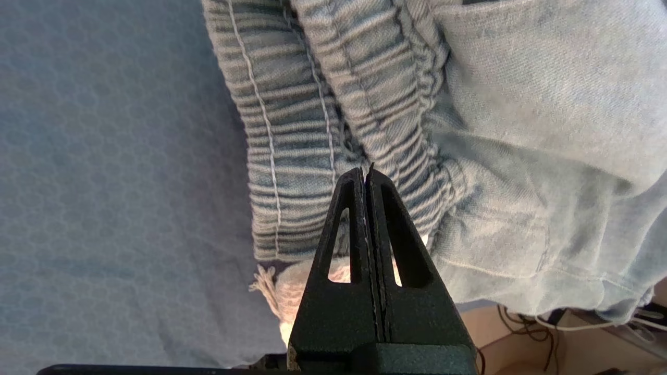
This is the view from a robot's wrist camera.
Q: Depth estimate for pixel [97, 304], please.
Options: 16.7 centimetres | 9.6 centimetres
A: 16.7 centimetres
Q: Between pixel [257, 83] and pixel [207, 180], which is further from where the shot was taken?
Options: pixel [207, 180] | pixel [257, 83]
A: pixel [207, 180]
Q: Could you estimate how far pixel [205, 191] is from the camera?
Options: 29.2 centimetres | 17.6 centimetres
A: 17.6 centimetres
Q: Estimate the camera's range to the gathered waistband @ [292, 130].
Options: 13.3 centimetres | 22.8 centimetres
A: 13.3 centimetres
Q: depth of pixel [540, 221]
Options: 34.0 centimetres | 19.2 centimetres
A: 19.2 centimetres
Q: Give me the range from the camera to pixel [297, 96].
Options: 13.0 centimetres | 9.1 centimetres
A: 13.0 centimetres
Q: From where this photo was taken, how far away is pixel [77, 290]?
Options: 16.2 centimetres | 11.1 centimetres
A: 16.2 centimetres
